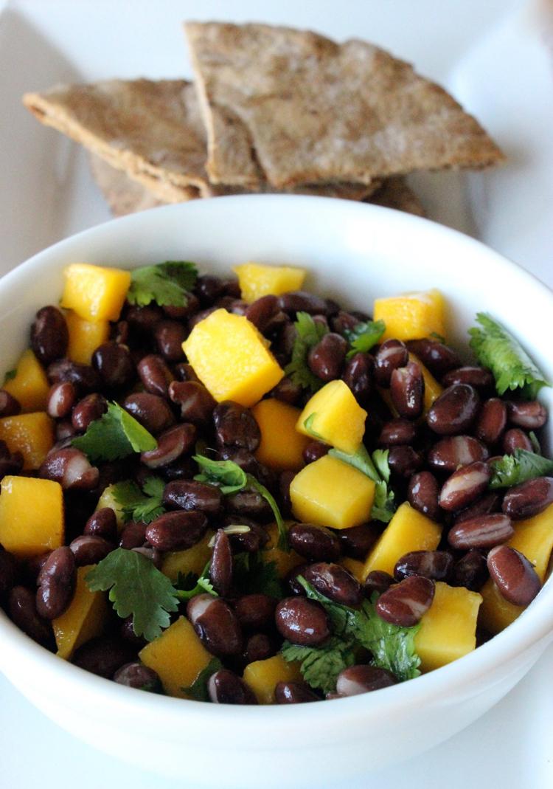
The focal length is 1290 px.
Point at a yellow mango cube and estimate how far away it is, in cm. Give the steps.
Position in the image: (231, 358)
Edges: (197, 323), (265, 393)
Span in pixels = √((265 − 197)² + (393 − 323)²) = 98 px
Real span ≈ 2.0 cm
Distance from the camera = focal length × real span / span in pixels = 1290 × 2.0 / 98 = 26.3 cm
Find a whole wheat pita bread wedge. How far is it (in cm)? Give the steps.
Position in the image: (322, 110)
Edges: (197, 83), (502, 155)
Span in pixels = √((502 − 197)² + (155 − 83)²) = 313 px
Real span ≈ 8.7 cm
Distance from the camera = focal length × real span / span in pixels = 1290 × 8.7 / 313 = 35.9 cm
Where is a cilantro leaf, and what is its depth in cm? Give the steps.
Position in the image: (136, 590)
Edges: (104, 559), (169, 625)
Span in pixels = √((169 − 104)² + (625 − 559)²) = 93 px
Real span ≈ 1.7 cm
Distance from the camera = focal length × real span / span in pixels = 1290 × 1.7 / 93 = 23.6 cm
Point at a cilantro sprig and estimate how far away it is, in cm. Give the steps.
Position in the image: (114, 436)
Edges: (71, 442), (150, 433)
Span in pixels = √((150 − 71)² + (442 − 433)²) = 80 px
Real span ≈ 1.6 cm
Distance from the camera = focal length × real span / span in pixels = 1290 × 1.6 / 80 = 25.8 cm
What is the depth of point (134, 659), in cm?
23.3
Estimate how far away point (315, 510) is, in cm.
25.1
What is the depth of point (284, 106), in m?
0.359
